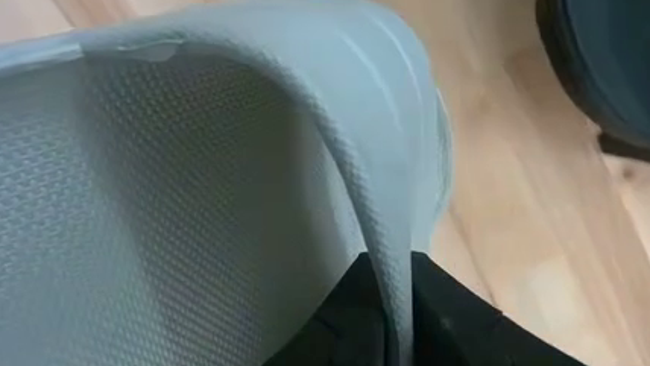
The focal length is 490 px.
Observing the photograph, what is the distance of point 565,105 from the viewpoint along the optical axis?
10.44 inches

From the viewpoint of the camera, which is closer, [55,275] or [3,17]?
[55,275]

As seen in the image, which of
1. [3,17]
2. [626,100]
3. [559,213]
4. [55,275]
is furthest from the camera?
[559,213]

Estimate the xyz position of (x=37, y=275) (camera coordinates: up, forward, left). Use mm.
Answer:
(-22, 122, 69)

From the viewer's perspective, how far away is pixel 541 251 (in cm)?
27.9

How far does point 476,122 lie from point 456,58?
0.036 m

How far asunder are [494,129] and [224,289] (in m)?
0.186

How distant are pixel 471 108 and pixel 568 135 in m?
0.059

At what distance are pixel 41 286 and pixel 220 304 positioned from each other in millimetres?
43

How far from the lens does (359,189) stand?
0.269 ft

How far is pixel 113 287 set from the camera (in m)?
0.129

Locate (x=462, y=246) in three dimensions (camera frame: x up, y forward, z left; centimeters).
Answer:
(-3.6, 27.7, -7.9)

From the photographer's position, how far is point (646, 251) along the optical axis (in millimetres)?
282

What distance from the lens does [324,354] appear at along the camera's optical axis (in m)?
0.063

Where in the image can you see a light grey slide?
(146,192)

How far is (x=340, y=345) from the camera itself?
6.5cm

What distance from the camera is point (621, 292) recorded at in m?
0.286

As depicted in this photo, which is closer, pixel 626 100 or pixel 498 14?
pixel 626 100
